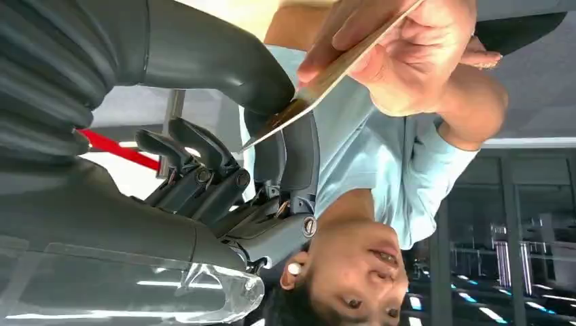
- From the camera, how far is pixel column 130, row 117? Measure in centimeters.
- Approximately 280.2 cm.
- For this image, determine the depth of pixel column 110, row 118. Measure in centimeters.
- I'd estimate 279.1 cm.
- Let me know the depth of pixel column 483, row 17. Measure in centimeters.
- Estimated at 45.0 cm.
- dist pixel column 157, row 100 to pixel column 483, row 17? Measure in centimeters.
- Approximately 248.7 cm.
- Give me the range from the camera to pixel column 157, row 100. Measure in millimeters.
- Looks like 2477 mm.
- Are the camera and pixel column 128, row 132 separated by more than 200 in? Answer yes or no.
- No.
